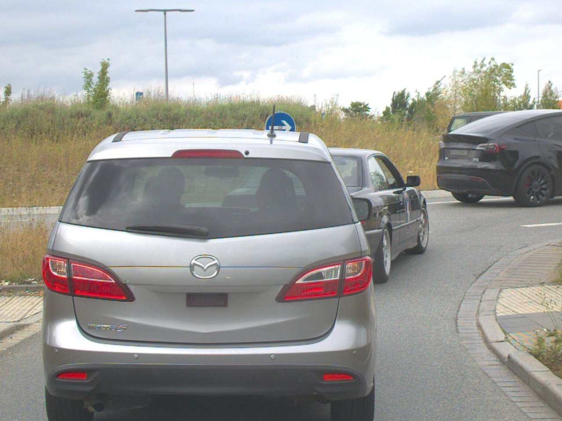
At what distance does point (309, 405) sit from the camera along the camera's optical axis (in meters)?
7.73

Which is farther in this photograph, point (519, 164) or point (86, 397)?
point (519, 164)

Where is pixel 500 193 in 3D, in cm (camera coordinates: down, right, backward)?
(-28, 358, -2466)

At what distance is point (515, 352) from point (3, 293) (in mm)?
5772

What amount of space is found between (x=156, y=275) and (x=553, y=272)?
9.53 meters

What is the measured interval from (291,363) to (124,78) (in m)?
30.5

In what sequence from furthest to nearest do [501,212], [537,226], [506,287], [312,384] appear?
1. [501,212]
2. [537,226]
3. [506,287]
4. [312,384]

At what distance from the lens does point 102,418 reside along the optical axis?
24.0 feet

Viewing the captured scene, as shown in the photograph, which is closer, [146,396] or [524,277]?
[146,396]

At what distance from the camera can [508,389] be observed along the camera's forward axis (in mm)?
9550

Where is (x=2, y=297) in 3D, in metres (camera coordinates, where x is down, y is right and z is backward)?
(0.84, -2.68, -14.51)

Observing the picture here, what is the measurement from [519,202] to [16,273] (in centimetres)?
1177

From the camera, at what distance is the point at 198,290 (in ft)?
23.7

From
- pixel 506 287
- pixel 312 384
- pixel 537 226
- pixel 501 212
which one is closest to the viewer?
pixel 312 384

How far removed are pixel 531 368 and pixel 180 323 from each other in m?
3.23

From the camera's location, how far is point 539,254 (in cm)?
1778

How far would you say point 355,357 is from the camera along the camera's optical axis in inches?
286

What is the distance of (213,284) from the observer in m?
7.52

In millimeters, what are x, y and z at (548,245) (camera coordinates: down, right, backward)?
(424, 3312, -18758)

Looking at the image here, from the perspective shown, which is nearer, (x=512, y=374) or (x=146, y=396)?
(x=146, y=396)

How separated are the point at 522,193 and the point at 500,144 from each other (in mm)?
922

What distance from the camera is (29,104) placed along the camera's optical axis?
1357 inches

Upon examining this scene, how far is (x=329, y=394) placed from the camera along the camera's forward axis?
7296mm
